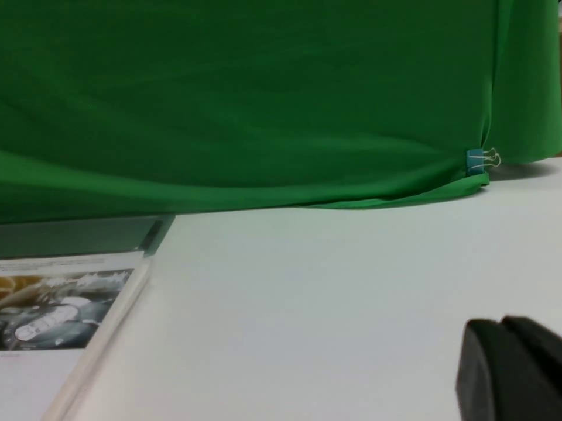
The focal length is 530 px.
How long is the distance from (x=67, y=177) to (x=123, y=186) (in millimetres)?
71

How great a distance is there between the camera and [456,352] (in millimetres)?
372

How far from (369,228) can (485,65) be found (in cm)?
21.6

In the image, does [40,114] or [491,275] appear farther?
[40,114]

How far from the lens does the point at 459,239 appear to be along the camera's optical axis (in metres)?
0.521

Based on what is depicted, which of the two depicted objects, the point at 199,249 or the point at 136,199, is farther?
the point at 136,199

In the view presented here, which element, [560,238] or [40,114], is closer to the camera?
[560,238]

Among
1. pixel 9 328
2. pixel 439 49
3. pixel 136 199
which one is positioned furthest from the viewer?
pixel 136 199

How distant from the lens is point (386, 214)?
59.2cm

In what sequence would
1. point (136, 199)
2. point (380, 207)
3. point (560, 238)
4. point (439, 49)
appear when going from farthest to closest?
point (136, 199)
point (380, 207)
point (439, 49)
point (560, 238)

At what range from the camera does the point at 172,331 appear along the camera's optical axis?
438 millimetres

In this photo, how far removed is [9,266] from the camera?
51.7 cm

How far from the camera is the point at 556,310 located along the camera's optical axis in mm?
402

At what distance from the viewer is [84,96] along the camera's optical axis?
0.637m

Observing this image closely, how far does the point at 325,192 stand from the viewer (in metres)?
0.634

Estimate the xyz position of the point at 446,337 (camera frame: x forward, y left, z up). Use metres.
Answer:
(0.389, -0.123, -0.095)

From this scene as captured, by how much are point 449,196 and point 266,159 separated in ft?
0.721

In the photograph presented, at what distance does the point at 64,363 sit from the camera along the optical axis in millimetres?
383

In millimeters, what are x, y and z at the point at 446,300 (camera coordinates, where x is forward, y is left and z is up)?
(432, -136, -74)

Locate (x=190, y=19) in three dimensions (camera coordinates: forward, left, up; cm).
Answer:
(57.5, 9.6, 20.4)

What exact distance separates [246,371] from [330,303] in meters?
0.101

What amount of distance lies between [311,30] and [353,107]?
0.097 m

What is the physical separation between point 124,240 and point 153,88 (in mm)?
178
